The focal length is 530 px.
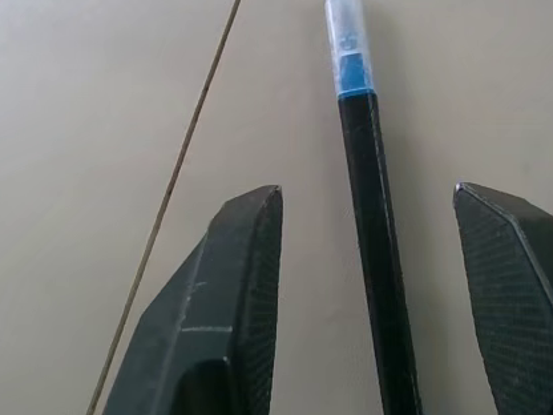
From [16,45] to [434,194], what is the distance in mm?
150

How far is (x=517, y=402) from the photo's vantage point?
7.1cm

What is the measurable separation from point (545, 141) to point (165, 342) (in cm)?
11.9

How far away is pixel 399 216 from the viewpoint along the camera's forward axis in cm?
14.3

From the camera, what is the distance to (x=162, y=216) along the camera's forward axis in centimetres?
15.7

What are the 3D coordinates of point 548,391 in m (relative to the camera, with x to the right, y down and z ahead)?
(0.033, 0.022, 0.061)

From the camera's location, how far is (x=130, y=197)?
0.160 meters

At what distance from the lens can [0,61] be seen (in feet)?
0.607

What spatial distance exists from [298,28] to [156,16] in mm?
49

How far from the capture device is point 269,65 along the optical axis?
16.2 cm

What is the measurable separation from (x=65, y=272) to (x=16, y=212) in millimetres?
27

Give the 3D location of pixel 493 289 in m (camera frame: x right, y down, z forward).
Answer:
(0.034, 0.013, 0.079)

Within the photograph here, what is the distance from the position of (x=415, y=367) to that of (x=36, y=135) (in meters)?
0.135

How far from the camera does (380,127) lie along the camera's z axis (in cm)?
15.0

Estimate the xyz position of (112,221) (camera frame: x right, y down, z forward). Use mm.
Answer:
(-48, 4, 160)

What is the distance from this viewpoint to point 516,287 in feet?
0.231

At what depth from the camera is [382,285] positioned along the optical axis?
0.130 m

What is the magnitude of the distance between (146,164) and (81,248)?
0.031m
